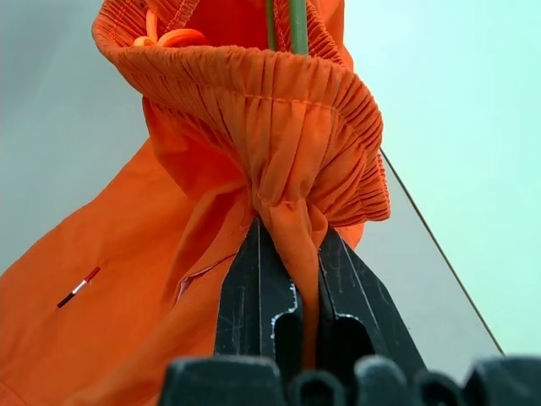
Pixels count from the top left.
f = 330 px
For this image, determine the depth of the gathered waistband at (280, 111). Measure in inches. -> That's 2.5in.
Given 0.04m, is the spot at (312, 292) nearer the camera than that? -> No.
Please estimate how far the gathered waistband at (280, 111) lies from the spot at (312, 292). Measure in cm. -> My estimate is 3.5cm.
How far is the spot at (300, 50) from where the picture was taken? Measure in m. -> That's 0.078m.
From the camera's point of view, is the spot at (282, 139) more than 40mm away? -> Yes.
